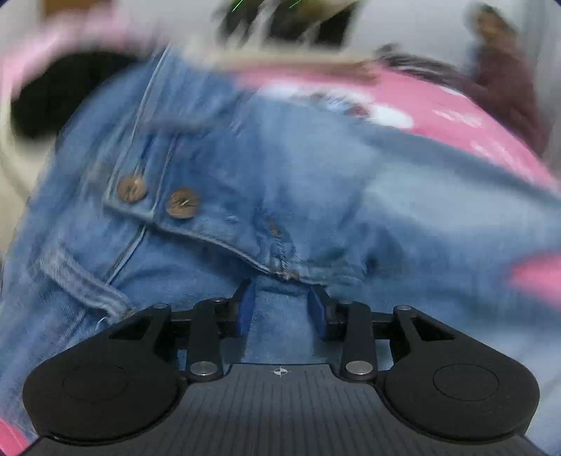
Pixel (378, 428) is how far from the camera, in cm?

4.1 centimeters

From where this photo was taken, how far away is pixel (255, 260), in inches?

5.6 inches

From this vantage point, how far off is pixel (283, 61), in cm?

49.5 centimeters

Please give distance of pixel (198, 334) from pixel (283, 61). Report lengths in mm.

592 millimeters

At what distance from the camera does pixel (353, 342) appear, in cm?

7.5 centimeters

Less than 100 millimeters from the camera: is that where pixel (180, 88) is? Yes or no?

No

